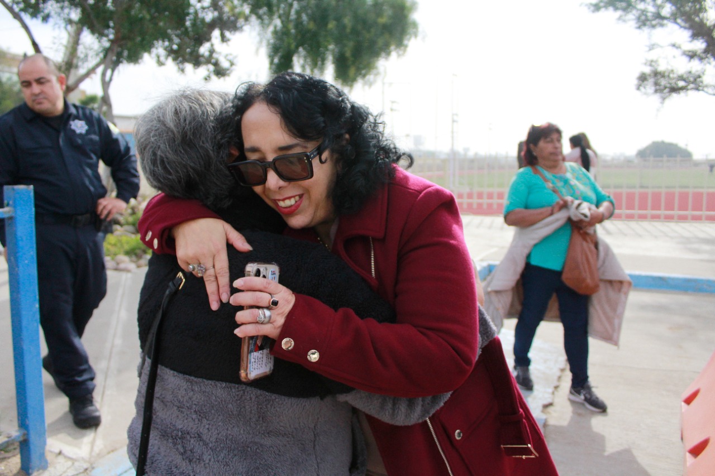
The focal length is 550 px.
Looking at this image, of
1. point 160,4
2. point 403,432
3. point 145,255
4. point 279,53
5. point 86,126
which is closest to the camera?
point 403,432

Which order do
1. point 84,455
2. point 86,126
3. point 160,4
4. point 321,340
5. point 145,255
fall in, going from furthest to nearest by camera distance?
1. point 160,4
2. point 145,255
3. point 86,126
4. point 84,455
5. point 321,340

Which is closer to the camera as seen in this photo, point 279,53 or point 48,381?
point 48,381

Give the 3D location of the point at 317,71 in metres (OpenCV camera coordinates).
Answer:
(-1.15, -4.82, 15.91)

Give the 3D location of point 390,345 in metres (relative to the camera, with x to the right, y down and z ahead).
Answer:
(0.07, 0.23, 1.17)

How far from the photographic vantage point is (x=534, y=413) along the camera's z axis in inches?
133

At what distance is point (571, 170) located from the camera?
3805 millimetres

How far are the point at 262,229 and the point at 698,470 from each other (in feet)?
4.76

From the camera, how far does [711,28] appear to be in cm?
1103

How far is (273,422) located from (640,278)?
603 centimetres

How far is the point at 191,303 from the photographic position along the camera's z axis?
1245 millimetres

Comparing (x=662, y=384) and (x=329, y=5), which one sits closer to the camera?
(x=662, y=384)

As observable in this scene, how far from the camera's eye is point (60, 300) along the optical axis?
3.14 metres

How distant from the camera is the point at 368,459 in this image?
162cm

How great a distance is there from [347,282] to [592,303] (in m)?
2.78

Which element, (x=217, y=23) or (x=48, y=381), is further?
(x=217, y=23)

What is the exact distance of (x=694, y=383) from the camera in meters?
2.43

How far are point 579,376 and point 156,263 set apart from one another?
9.70 feet

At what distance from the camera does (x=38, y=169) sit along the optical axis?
3.18 m

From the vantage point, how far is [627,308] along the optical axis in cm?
555

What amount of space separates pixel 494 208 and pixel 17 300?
12184mm

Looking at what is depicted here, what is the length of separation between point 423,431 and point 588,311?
2.57 meters

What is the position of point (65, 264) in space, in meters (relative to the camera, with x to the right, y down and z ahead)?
(-1.68, 0.15, 3.18)
